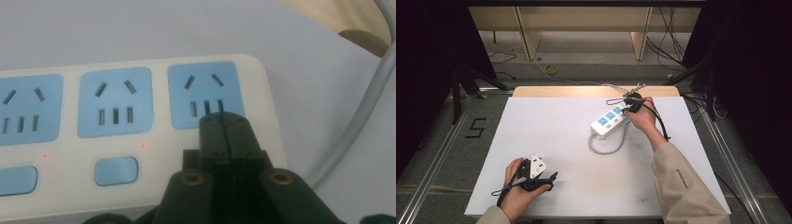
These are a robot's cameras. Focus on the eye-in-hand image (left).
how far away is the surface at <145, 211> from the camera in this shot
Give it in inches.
It's about 4.6 inches away.
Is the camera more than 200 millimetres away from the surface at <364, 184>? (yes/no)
No.
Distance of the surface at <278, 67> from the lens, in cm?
That's 17.4 centimetres.
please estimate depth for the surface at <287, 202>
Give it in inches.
It's 2.4 inches away.
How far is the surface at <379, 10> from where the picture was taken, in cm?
About 22.3 centimetres from the camera.
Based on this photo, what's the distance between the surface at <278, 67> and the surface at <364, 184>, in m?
I'd say 0.083 metres.
